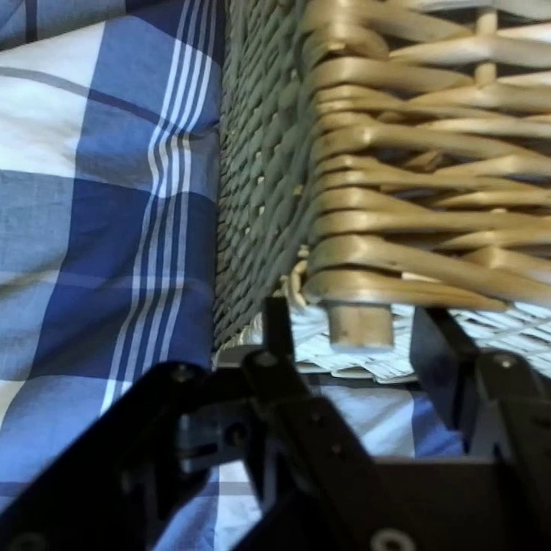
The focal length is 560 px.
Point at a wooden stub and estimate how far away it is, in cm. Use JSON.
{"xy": [360, 325], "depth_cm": 15.4}
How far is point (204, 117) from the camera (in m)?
0.486
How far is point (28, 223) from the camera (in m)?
0.402
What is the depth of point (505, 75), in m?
0.175
